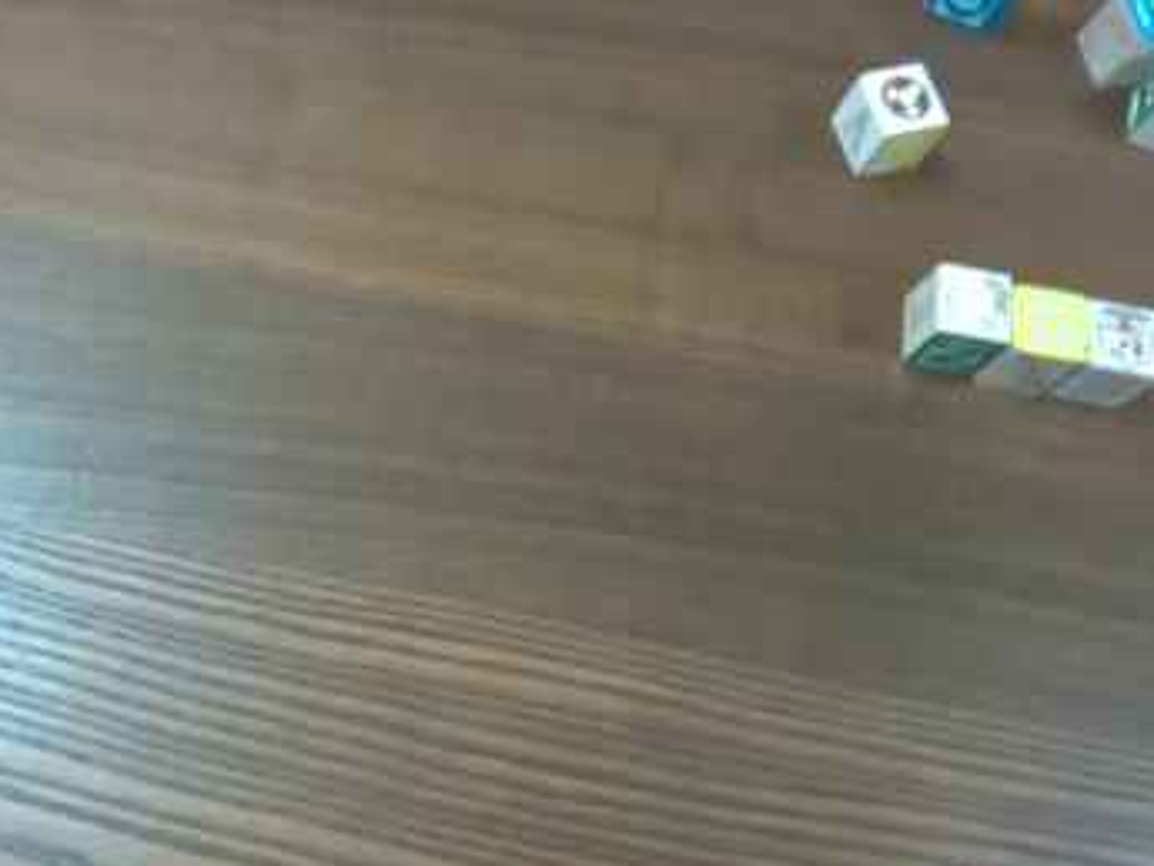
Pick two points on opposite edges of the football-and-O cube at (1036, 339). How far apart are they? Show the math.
Physical size: about 4.1 cm
Edges: (1026, 393), (1047, 288)
Size in the image = sqrt((1047 - 1026)^2 + (393 - 288)^2) = 107 px
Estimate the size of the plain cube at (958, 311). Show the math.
Physical size: about 4.2 cm
Edges: (958, 265), (958, 372)
Size in the image = 372 - 265 = 107 px
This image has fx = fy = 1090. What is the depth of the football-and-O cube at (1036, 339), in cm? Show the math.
Distance from the camera = focal length * physical size / size in the image = 1090 * 4.1 / 107 = 41.8 cm
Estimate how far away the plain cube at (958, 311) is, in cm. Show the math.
Distance from the camera = focal length * physical size / size in the image = 1090 * 4.2 / 107 = 42.8 cm
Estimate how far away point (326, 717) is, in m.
0.388
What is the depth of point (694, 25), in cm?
48.2
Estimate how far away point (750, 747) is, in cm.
39.4
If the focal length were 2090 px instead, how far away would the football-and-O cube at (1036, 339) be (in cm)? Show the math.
Distance from the camera = focal length * physical size / size in the image = 2090 * 4.1 / 107 = 80.1 cm
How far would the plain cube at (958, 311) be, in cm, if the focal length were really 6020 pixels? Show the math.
Distance from the camera = focal length * physical size / size in the image = 6020 * 4.2 / 107 = 236.3 cm
